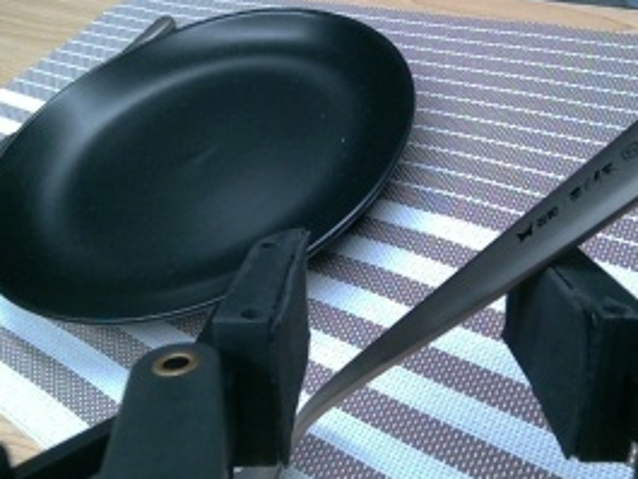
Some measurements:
Point (297, 95) appears at a camera distance of 27.9 cm.
Of the black plate at pixel (191, 150) and the striped placemat at pixel (627, 99), the camera is closer to the striped placemat.
Between point (566, 85) and point (104, 128), the greater distance from the camera belongs to point (104, 128).
